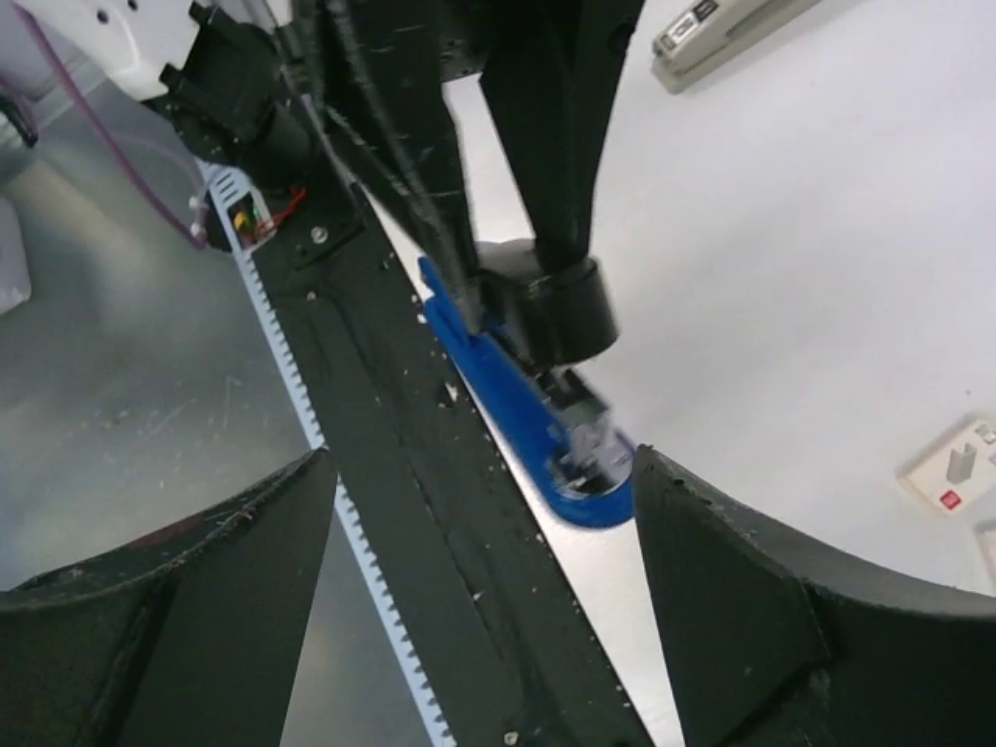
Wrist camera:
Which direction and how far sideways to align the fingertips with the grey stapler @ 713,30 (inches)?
The arm's lateral step to align the jaws with the grey stapler @ 713,30 is 5.9 in right.
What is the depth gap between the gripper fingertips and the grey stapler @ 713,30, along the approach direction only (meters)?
Along the gripper's pointing direction, the grey stapler @ 713,30 lies ahead of the fingertips by 0.363 m.
